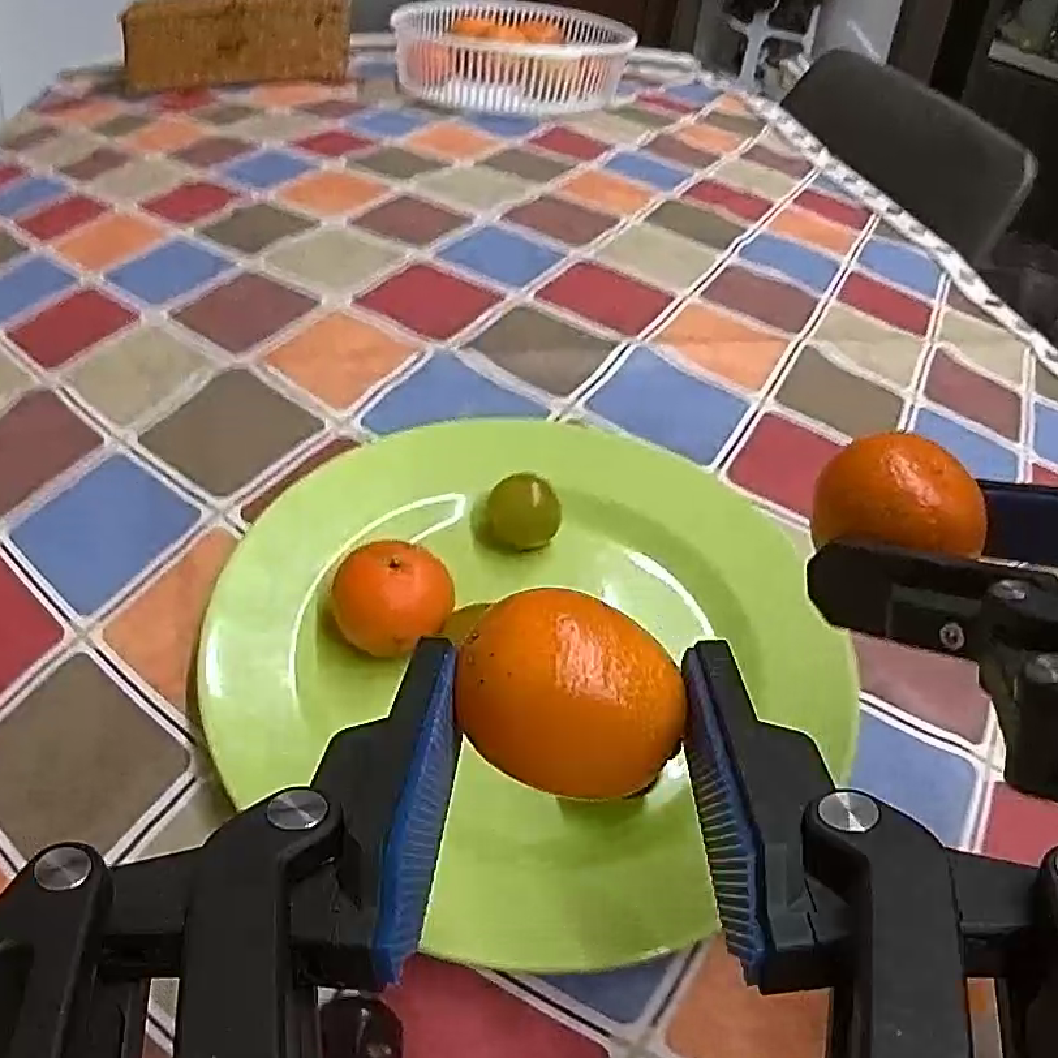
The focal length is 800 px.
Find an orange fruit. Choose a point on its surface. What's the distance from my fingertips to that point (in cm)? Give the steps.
Where the fingertips would meet: at (569, 667), depth ≈ 13.1 cm
Orange fruit: at (568, 692), depth ≈ 10.4 cm
Ahead = object depth - fingertip depth = 10.4 - 13.1 = -2.7 cm
Right of the fingertips ≈ 0.0 cm
Down from the fingertips ≈ -0.4 cm
Total distance = sqrt(ahead^2 + right^2 + down^2) = sqrt((-2.7)^2 + 0.0^2 + (-0.4)^2) = 2.7 cm
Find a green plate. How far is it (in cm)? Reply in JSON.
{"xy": [540, 881], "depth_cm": 20.1}
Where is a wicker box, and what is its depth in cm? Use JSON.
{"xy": [250, 34], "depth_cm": 71.3}
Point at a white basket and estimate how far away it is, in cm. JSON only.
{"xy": [474, 74], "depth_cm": 72.3}
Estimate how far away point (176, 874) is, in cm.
6.7
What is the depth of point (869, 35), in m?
1.738
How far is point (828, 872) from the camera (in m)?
0.070
